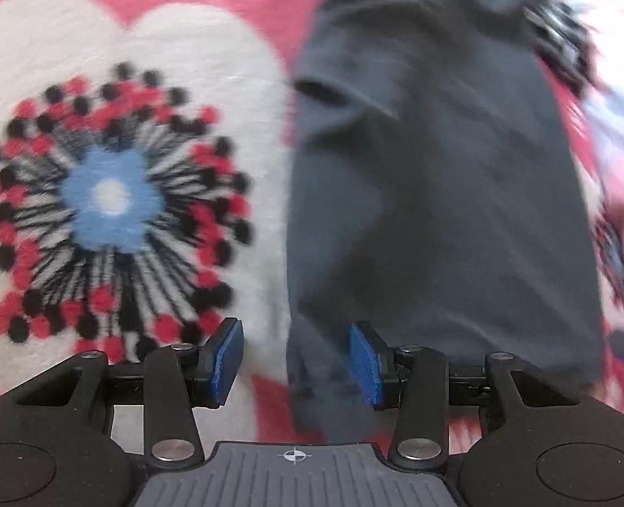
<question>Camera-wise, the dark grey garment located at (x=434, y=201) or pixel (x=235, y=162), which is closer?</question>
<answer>Pixel (x=235, y=162), it seems.</answer>
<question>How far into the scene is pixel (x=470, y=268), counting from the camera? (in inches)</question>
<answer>Depth: 9 in.</answer>
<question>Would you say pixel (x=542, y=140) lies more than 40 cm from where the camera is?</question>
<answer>no</answer>
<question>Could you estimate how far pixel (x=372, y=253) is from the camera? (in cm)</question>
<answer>20 cm from the camera.</answer>
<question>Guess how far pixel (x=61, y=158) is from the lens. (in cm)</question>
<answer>Looks like 15 cm.</answer>
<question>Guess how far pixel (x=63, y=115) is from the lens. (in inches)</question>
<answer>Roughly 6 in.</answer>
